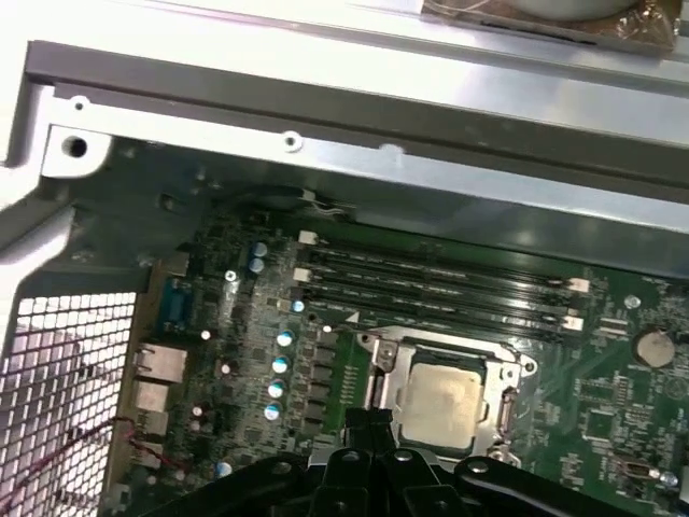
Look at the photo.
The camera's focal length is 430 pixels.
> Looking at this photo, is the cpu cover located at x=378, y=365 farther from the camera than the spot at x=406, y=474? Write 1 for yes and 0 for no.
1
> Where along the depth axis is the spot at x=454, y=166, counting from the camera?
Roughly 9.6 cm
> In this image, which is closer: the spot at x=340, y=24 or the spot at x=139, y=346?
The spot at x=139, y=346
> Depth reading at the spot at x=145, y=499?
Roughly 23.5 cm
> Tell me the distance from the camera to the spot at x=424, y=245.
Roughly 24.3 cm
